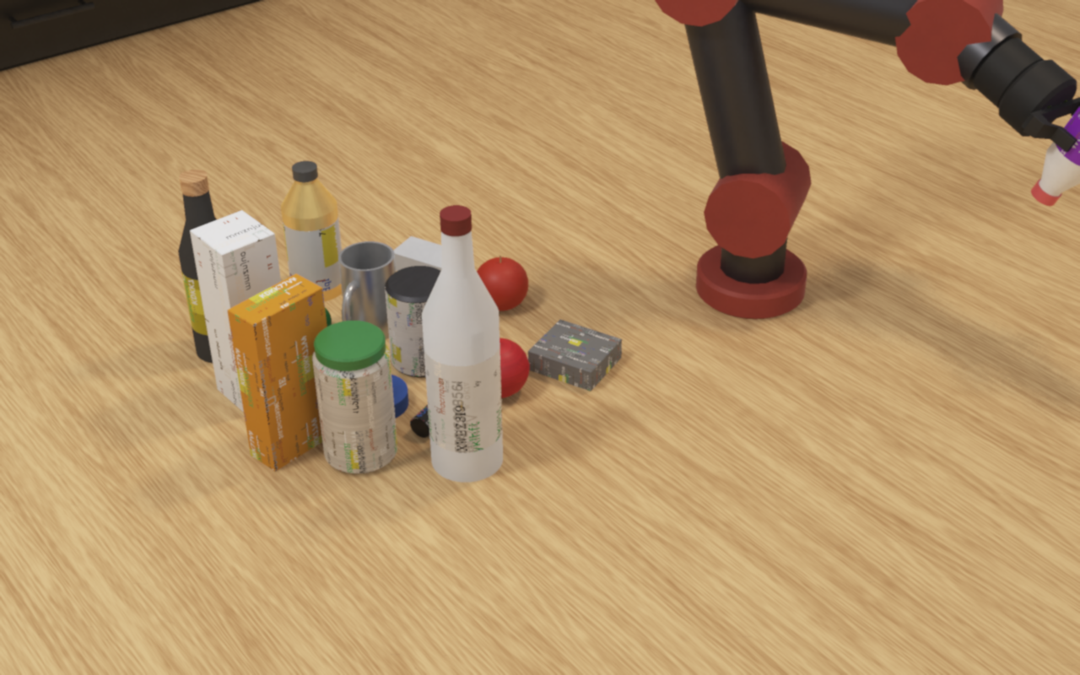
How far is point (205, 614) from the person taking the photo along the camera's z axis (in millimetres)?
1331

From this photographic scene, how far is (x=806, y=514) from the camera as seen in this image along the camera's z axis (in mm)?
1438

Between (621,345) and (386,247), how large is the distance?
300 millimetres

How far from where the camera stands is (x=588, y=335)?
1.649 meters

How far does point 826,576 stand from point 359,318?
628 millimetres

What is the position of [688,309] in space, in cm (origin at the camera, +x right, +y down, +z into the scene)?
(18.1, -3.5, 174.2)

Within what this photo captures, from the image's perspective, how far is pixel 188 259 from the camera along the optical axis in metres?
1.580

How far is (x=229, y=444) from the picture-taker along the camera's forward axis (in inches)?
60.48

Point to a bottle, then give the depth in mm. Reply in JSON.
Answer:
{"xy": [462, 360], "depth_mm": 1392}

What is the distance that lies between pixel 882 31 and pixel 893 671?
2.304ft

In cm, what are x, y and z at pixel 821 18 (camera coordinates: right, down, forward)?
(30.8, -34.9, 156.0)

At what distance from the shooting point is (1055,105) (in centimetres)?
152.5

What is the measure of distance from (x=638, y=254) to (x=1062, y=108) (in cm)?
55.5

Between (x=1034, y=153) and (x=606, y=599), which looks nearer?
(x=606, y=599)

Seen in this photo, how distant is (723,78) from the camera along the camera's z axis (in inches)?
62.50

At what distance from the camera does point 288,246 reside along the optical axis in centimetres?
173.0

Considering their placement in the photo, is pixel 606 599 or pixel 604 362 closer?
pixel 606 599

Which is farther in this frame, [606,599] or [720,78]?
[720,78]
